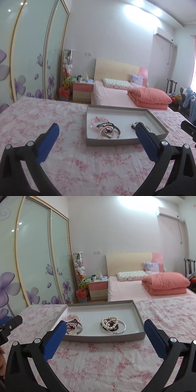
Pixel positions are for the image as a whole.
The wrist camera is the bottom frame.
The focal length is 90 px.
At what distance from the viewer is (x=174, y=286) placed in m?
0.93

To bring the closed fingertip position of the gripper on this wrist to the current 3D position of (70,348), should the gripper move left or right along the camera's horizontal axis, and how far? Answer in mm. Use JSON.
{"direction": "left", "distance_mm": 98}

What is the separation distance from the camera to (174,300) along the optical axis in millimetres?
375

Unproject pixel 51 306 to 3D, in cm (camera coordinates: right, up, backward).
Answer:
(-29.8, -7.8, -54.0)

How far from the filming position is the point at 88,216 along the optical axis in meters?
1.77

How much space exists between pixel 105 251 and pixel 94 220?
3.066 ft

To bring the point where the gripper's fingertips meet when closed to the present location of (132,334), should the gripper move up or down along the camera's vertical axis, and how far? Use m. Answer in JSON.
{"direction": "down", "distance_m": 0.072}

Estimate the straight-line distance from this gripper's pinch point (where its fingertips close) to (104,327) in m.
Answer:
0.18

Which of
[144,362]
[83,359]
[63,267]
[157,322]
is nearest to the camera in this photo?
[144,362]

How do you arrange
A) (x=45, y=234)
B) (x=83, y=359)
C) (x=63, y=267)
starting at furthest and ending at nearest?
(x=63, y=267)
(x=45, y=234)
(x=83, y=359)

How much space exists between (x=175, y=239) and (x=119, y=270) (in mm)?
2039

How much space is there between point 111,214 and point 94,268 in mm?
1541

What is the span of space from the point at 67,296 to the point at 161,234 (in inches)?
112.76

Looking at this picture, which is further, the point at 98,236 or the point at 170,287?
the point at 98,236

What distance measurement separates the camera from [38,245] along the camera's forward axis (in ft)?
3.51

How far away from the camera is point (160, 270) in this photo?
6.286 feet

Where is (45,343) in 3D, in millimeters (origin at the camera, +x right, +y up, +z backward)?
(-47, -43, -64)

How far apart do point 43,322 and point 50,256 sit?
4.644 ft

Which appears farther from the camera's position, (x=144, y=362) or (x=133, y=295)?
(x=133, y=295)

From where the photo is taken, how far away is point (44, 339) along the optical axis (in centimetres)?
6.9

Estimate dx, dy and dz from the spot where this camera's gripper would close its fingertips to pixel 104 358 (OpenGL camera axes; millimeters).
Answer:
(2, -130, -69)

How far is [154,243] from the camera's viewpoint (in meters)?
1.81

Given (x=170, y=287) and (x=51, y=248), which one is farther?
(x=51, y=248)

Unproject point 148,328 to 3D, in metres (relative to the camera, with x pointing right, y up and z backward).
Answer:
(0.057, -0.039, -0.090)

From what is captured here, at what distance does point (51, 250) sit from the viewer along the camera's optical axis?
1.37m

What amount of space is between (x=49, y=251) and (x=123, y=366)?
1.75m

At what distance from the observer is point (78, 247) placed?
6.967ft
